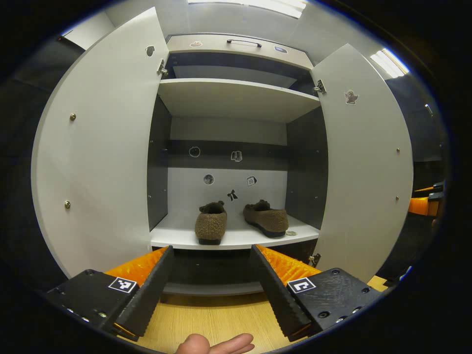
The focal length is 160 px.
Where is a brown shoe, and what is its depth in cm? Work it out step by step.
Position in the image: (211, 220)
Edge pixels: (195, 222), (226, 222)
Span in pixels = 226 - 195 = 31 px
Physical span ≈ 7.1 cm
Distance from the camera = focal length · physical span / span in pixels = 160 · 7.1 / 31 = 36.6 cm
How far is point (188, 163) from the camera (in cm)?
59.5
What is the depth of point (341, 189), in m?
0.298
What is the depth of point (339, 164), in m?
0.309
